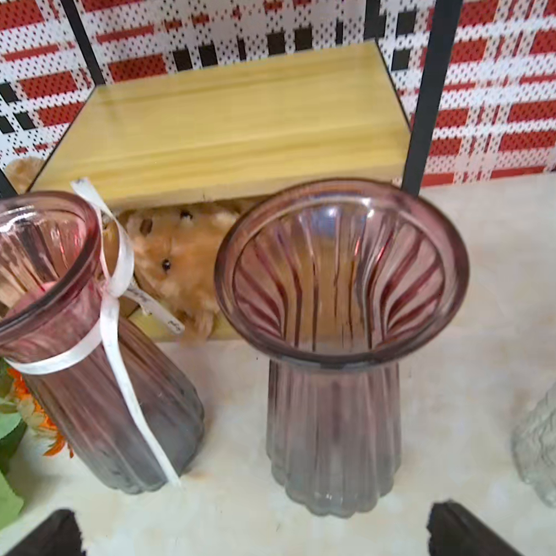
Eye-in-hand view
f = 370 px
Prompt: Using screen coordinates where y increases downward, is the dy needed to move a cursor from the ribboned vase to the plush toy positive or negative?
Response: negative

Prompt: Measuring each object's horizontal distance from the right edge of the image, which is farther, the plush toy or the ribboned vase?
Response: the ribboned vase

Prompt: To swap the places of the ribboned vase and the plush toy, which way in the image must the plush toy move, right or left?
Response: left

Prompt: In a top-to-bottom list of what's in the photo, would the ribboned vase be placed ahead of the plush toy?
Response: no

